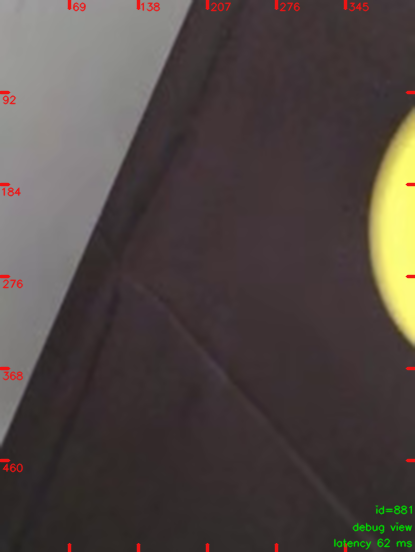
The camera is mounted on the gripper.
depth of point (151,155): 17 inches
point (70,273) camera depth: 33 inches
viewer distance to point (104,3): 27 inches
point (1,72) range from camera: 27 inches
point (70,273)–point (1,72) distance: 9 inches
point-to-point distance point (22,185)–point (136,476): 16 inches
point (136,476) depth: 17 inches
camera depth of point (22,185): 30 inches
